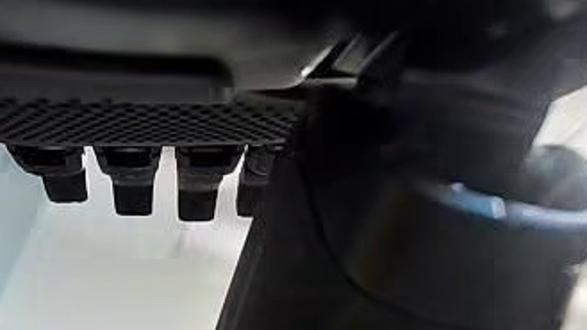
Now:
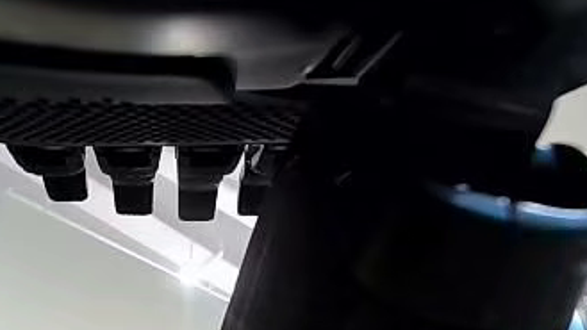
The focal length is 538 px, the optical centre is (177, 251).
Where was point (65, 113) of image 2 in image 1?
on the gripper
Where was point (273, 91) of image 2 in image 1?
on the gripper
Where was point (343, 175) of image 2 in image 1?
on the gripper
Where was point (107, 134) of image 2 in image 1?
on the gripper
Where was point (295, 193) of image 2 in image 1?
on the gripper
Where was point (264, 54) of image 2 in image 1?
on the gripper
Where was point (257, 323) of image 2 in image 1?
on the gripper
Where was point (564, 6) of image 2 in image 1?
on the gripper
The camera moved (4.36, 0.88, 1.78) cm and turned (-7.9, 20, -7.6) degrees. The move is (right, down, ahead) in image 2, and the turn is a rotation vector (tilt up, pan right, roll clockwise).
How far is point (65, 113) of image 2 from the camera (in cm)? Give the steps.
Same point in image 1: it moves with the camera, so can't triangulate
Estimated depth ≈ 7.3 cm
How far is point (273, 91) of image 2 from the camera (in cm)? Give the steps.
Same point in image 1: it moves with the camera, so can't triangulate
Estimated depth ≈ 6.3 cm
